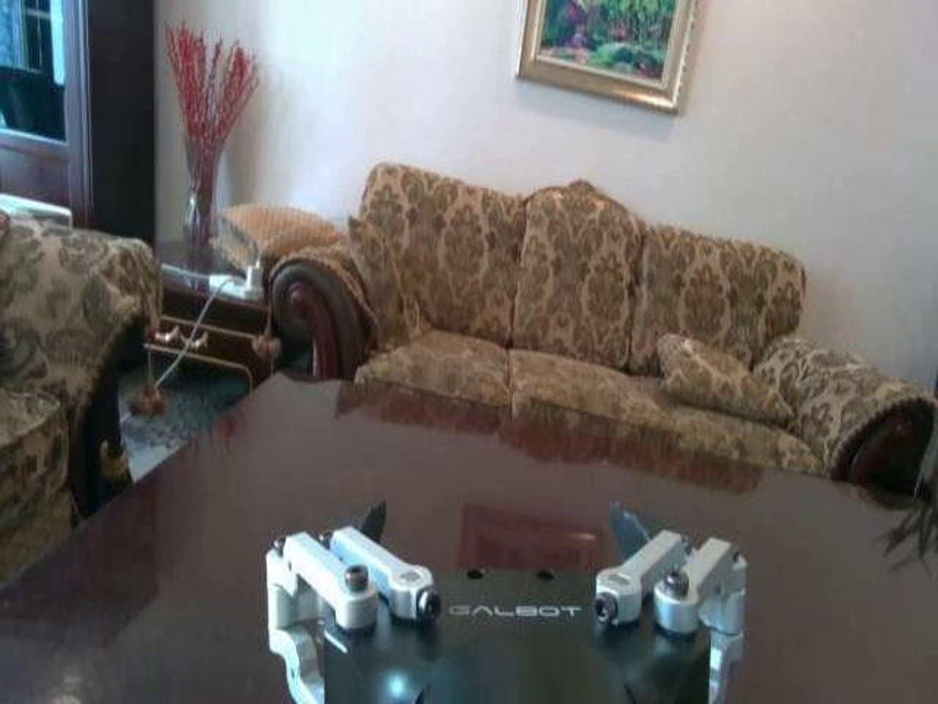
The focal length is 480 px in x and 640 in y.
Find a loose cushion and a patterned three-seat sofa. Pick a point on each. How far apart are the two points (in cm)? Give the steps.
Loose cushion: pixel (718, 377), depth ≈ 178.1 cm
Patterned three-seat sofa: pixel (572, 307), depth ≈ 215.4 cm
Gap across the image ≈ 52.8 cm
Depth gap = 215.4 - 178.1 = 37.3 cm
Straight-line distance = √(gap across the image² + depth gap²) = √(52.8² + 37.3²) = 64.6 cm
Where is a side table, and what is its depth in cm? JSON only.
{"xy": [235, 311], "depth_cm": 170.2}
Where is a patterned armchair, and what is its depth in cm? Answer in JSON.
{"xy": [59, 365], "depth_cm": 105.3}
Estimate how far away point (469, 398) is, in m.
1.61
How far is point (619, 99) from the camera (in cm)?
234.4
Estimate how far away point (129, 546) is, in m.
0.57
